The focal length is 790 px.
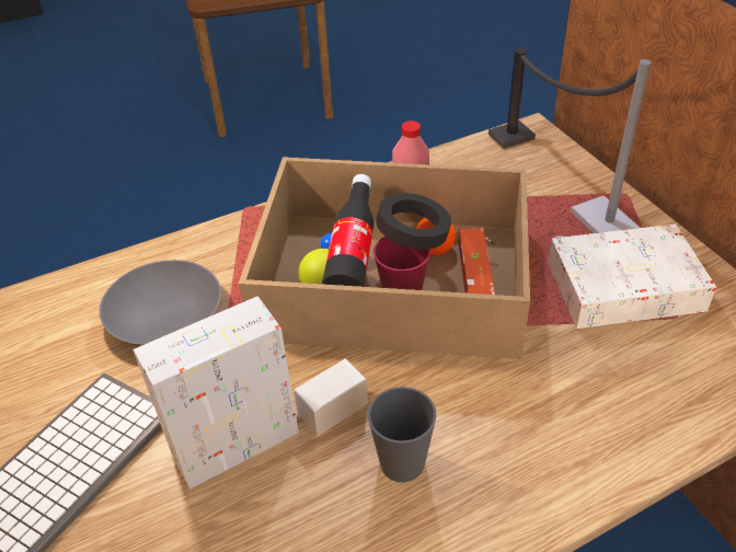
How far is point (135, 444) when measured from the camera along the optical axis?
1043mm

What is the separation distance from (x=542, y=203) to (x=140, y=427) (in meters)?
0.77

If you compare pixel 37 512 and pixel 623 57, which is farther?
pixel 623 57

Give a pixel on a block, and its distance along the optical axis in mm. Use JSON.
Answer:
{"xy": [331, 397], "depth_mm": 1031}

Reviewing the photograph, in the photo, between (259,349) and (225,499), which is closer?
(259,349)

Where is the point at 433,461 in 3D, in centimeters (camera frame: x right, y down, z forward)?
(8.5, 24.1, 101.9)

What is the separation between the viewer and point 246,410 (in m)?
0.97

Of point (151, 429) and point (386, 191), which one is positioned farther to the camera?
point (386, 191)

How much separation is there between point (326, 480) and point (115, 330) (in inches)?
15.82

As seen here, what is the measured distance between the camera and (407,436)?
102.5 cm

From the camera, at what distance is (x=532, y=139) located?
1532 mm

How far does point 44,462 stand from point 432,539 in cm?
50.1

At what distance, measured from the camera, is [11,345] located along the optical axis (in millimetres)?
1196

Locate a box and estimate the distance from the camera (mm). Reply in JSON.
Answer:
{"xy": [629, 276], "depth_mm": 1171}

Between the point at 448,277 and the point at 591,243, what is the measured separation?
0.23 m

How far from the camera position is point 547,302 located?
3.982ft

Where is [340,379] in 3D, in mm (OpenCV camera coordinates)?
(-37, 138, 1051)

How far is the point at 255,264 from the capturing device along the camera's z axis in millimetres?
1150

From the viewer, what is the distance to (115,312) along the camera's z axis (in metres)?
1.21

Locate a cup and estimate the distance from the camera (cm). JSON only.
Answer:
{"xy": [402, 423], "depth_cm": 101.2}
